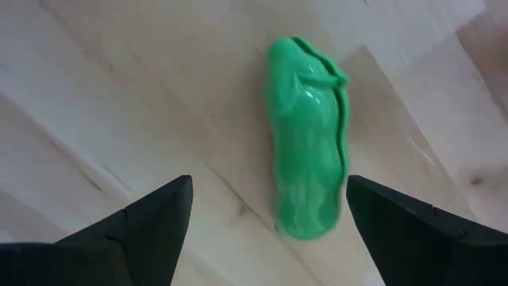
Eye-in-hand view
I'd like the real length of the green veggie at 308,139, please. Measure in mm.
83 millimeters
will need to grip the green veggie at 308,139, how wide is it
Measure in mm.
28 millimeters
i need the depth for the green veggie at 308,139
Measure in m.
0.094 meters
